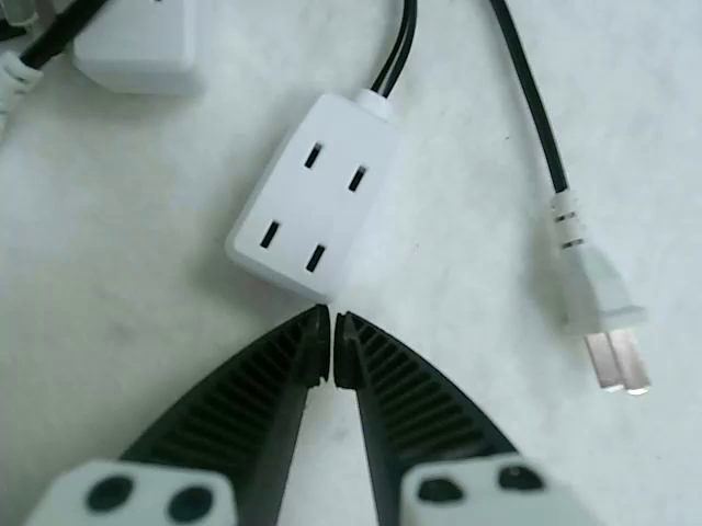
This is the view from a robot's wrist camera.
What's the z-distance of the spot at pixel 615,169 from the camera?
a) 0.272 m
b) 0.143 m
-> b
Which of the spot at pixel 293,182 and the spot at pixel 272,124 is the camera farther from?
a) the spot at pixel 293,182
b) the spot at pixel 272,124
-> b
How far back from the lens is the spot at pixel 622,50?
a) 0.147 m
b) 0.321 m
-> a
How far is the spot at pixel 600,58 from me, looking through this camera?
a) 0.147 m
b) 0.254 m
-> a
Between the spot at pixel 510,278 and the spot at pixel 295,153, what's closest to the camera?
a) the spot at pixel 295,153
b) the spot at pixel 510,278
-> a
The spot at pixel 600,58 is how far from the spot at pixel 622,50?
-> 0.007 m.
